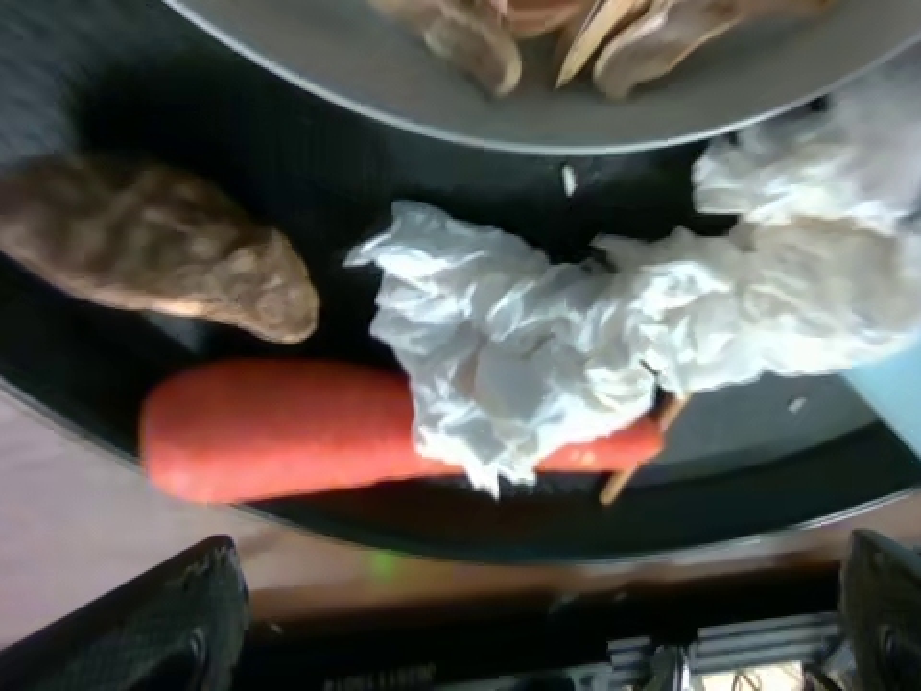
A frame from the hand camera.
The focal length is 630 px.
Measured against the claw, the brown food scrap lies left.
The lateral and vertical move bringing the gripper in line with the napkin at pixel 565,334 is 4 millimeters to the right and 11 millimeters up.
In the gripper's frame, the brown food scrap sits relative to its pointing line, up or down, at 41 millimeters up.
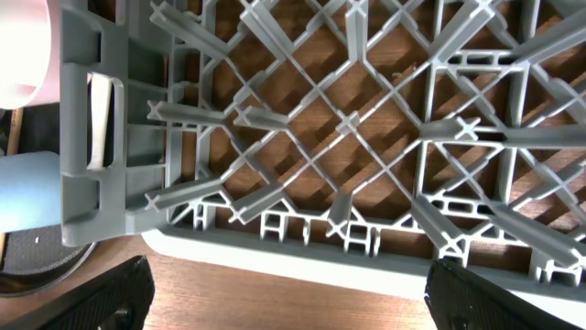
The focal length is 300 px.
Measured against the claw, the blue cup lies left.
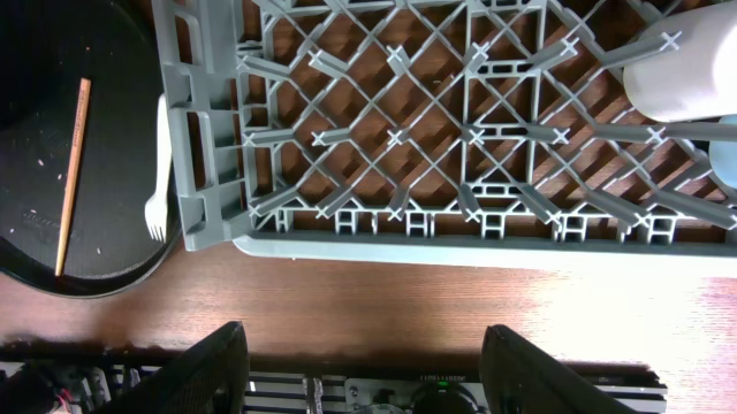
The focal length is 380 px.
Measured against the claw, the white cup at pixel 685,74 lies right.
